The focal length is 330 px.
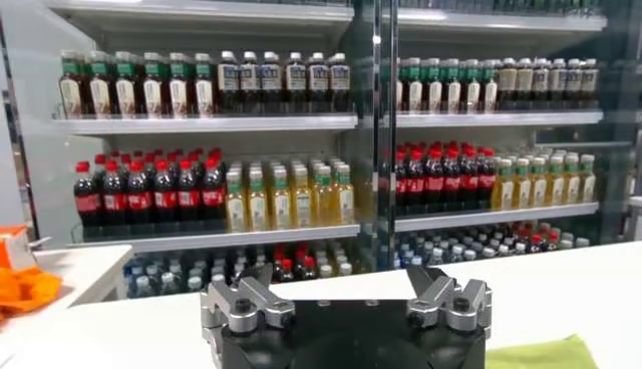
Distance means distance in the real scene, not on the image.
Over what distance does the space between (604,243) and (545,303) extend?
115.3 centimetres

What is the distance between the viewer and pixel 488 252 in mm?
1263

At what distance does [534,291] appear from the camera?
20.99 inches

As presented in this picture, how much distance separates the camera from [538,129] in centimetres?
157.7

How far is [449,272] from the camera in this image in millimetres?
601

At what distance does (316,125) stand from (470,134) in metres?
0.84

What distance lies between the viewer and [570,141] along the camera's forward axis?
1422mm

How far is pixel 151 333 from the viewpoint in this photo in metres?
0.44

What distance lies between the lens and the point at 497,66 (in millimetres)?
1189

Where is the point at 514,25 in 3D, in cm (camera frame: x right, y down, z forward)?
(67.7, -57.5, 115.0)

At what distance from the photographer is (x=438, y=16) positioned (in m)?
1.09

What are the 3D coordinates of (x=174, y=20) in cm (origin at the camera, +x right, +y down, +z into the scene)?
(-46.6, -53.5, 103.8)

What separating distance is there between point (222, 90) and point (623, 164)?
1462 millimetres

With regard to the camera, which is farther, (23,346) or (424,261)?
(424,261)

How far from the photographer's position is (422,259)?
1.25 metres

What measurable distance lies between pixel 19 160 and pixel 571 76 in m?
1.78

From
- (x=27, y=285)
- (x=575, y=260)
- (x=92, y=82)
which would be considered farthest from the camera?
(x=92, y=82)

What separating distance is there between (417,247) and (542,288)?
77.1 cm

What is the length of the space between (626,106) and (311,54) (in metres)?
1.19

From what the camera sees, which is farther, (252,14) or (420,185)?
(420,185)

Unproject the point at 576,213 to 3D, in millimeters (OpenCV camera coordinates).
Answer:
(998, 92, 1282)

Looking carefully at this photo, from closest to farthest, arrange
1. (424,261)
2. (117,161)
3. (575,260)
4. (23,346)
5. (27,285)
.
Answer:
1. (23,346)
2. (27,285)
3. (575,260)
4. (117,161)
5. (424,261)

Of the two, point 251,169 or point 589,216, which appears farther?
point 589,216
